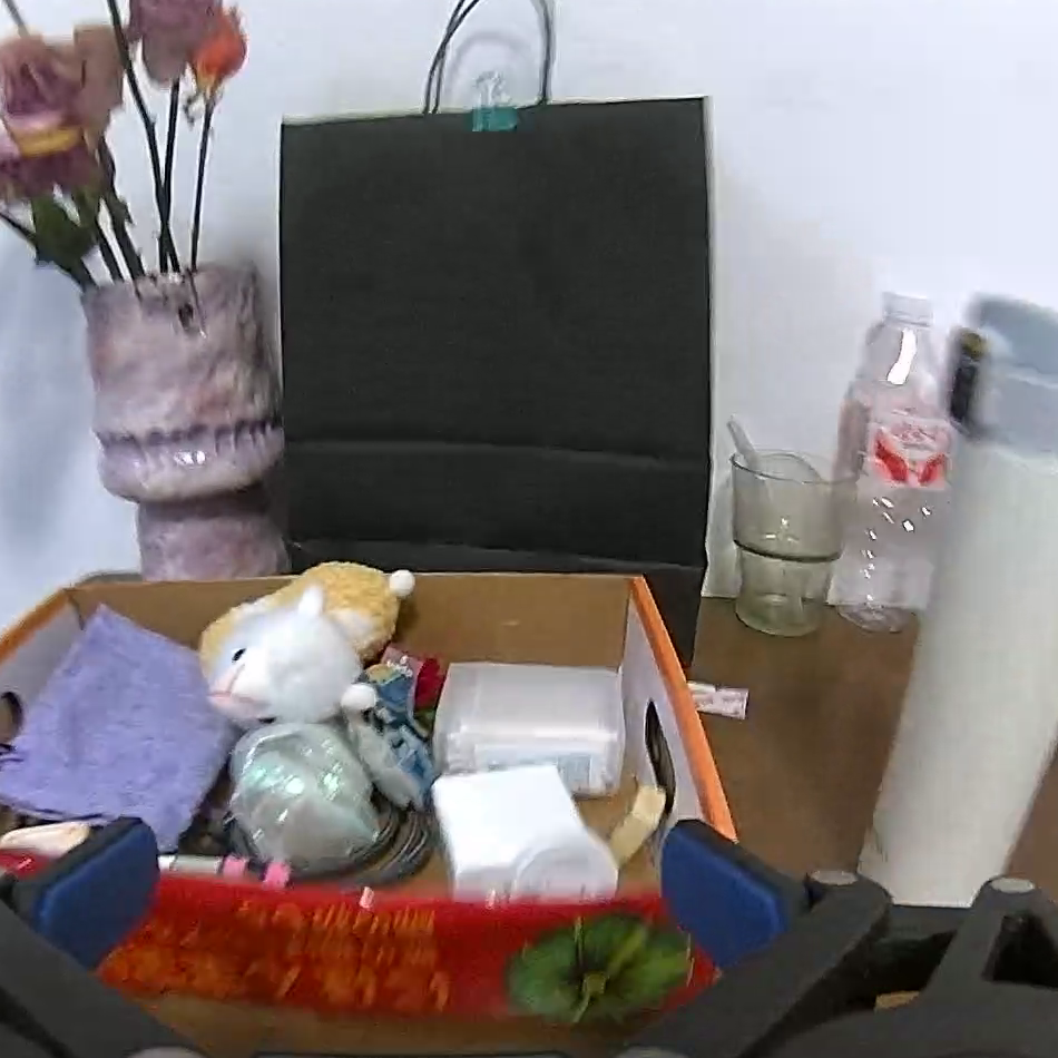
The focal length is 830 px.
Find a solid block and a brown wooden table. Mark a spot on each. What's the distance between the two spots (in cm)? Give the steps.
Solid block: pixel (511, 832), depth ≈ 30.8 cm
Brown wooden table: pixel (801, 721), depth ≈ 41.9 cm
Gap across the image ≈ 17.7 cm
Depth gap = 41.9 − 30.8 = 11.1 cm
Straight-line distance = √(gap across the image² + depth gap²) = √(17.7² + 11.1²) = 20.9 cm
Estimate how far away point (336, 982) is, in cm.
24.9
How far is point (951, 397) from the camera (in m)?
0.211
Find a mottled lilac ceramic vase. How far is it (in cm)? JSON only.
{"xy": [185, 420], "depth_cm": 49.7}
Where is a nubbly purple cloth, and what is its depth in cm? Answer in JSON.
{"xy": [127, 732], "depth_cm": 37.0}
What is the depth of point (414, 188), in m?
0.405
